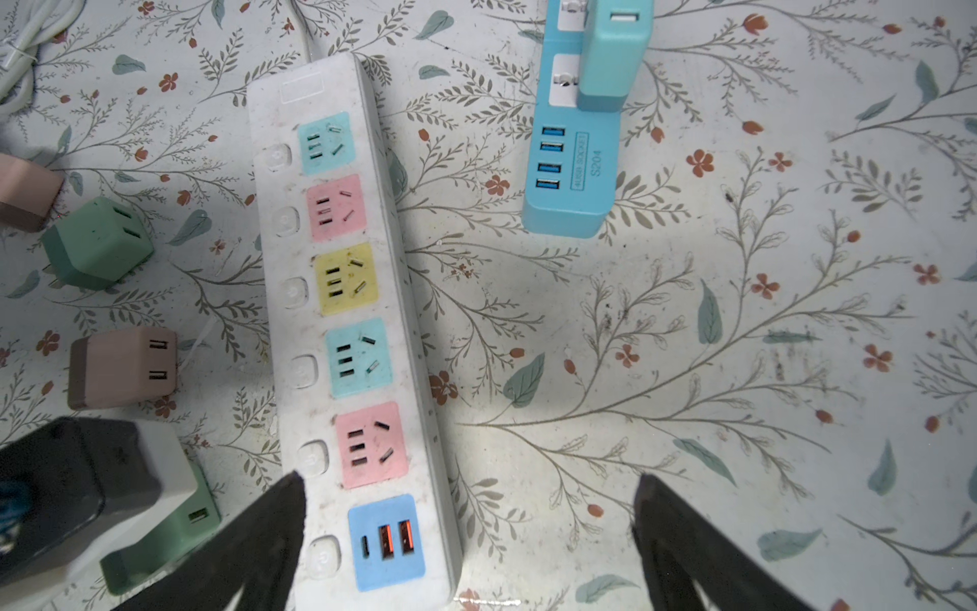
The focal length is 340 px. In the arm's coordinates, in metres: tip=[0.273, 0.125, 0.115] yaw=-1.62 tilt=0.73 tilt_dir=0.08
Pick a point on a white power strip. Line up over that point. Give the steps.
White power strip: at (317, 79)
Where the gripper would land: (487, 441)
Error right in the image ≈ -0.105 m
Error up in the image ≈ 0.209 m
Image right, in the arm's axes = (cos(yaw), sin(yaw)) = (cos(-1.62), sin(-1.62)) = (-0.049, -0.999)
Image up, in the arm's axes = (-sin(yaw), cos(yaw)) = (0.999, -0.049)
Move = error right × image right + error up × image up = -0.105 × (-0.049, -0.999) + 0.209 × (0.999, -0.049) = (0.214, 0.095) m
Goal = tip + move = (0.273, 0.125) + (0.214, 0.095) = (0.487, 0.220) m
Length of the move = √(0.214² + 0.095²) = 0.234 m
Lined up before moving (within 0.02 m)? 0.234 ≥ 0.02, so no
